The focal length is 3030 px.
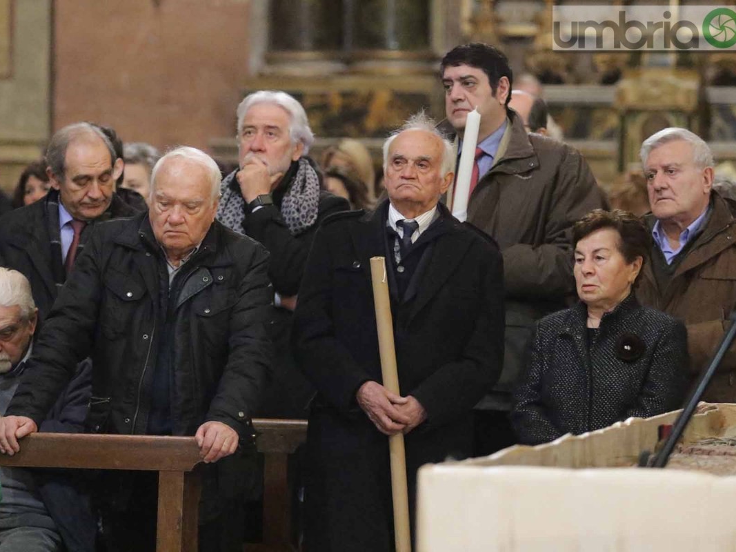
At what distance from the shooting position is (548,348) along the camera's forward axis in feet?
30.8

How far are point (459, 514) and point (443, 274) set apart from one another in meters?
4.13

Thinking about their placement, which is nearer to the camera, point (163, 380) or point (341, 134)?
point (163, 380)

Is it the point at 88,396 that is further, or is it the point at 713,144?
the point at 713,144

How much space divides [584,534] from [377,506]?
160 inches

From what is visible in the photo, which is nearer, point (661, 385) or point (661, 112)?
point (661, 385)

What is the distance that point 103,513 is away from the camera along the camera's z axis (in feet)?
31.1

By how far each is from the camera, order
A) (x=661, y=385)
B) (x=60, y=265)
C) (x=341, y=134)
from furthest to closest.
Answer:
(x=341, y=134) → (x=60, y=265) → (x=661, y=385)

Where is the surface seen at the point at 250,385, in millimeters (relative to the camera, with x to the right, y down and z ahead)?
(-354, 328, 9085)

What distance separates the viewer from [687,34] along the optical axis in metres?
25.7

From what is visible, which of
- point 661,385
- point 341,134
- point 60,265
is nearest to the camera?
point 661,385

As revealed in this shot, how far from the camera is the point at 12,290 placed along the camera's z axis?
31.9 feet

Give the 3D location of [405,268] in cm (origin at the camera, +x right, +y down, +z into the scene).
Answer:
(12, -2, 945)

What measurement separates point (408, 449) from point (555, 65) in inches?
646

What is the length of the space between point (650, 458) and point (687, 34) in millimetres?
19598

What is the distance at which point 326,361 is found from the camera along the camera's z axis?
919cm

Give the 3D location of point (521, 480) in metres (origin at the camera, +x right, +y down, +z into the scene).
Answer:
(0.26, 0.35, 5.20)

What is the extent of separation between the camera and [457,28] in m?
24.3

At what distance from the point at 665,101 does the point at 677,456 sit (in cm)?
1678

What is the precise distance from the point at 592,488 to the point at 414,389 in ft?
13.3

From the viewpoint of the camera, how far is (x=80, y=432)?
9537mm

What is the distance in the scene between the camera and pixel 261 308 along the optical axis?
9.41m

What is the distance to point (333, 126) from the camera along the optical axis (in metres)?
22.6
